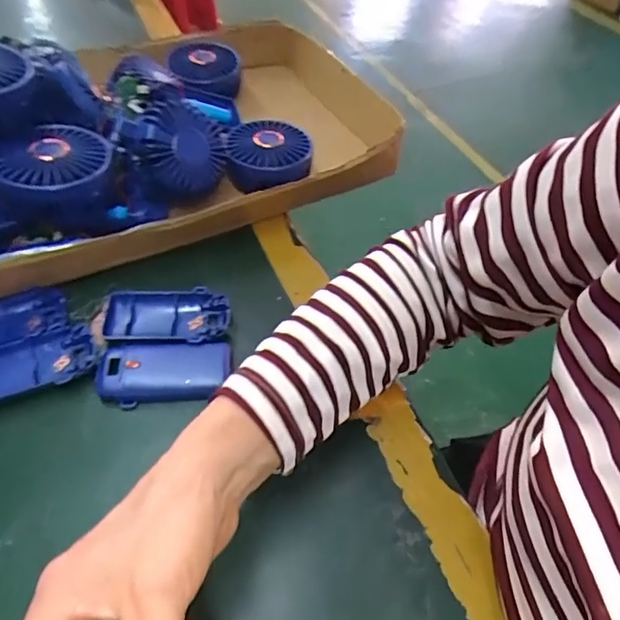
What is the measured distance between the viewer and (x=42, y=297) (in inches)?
15.56

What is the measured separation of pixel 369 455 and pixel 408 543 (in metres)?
0.059

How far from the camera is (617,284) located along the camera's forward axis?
0.198 metres

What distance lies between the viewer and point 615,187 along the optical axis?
0.207 m

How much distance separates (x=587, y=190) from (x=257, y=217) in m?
0.305

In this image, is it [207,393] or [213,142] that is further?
[213,142]

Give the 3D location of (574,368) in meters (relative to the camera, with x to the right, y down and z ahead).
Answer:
(0.118, 0.026, 0.220)

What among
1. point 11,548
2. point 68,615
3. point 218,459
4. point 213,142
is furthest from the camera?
point 213,142

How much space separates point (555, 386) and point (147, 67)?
1.694 feet

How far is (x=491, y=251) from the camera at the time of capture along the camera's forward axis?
26.7 cm

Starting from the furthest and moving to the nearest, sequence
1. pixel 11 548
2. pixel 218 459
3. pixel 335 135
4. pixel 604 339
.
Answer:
pixel 335 135, pixel 11 548, pixel 218 459, pixel 604 339

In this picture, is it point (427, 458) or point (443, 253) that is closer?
point (443, 253)

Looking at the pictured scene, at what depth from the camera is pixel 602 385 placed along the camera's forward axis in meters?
0.208

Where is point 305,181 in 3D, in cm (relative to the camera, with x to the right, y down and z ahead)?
(-0.4, -11.6, 44.5)

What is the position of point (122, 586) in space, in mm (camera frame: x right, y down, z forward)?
(-73, 107, 189)

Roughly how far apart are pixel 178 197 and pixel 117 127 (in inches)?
3.09

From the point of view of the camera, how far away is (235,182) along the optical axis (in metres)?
0.497

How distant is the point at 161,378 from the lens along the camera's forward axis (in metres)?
0.352

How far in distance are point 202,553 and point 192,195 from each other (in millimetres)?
337

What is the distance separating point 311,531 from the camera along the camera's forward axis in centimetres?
31.1

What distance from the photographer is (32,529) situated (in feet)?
0.976

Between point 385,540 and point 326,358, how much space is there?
0.129 meters

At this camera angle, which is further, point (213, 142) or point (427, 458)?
point (213, 142)
